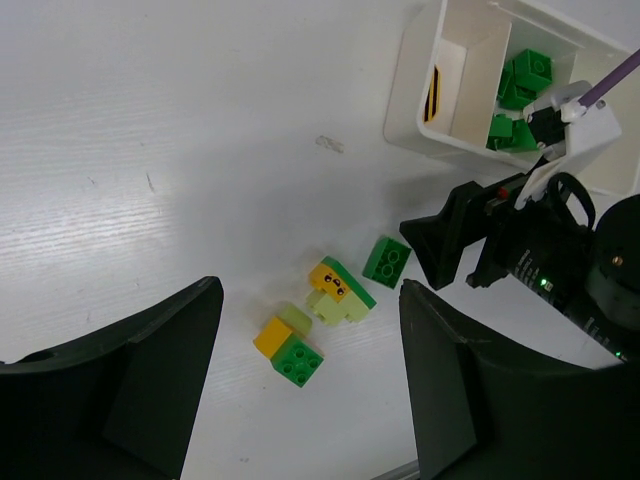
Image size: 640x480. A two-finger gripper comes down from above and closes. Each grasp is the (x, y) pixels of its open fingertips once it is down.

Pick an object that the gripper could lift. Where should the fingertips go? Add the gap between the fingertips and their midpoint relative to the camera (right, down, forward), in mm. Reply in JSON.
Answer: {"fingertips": [[318, 250], [342, 328]], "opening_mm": 88, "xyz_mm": [11, 49, 408]}

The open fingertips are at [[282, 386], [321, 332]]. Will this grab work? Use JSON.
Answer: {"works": true}

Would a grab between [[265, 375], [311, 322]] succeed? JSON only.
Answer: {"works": true}

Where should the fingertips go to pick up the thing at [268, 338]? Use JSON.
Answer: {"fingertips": [[266, 371], [305, 323]]}

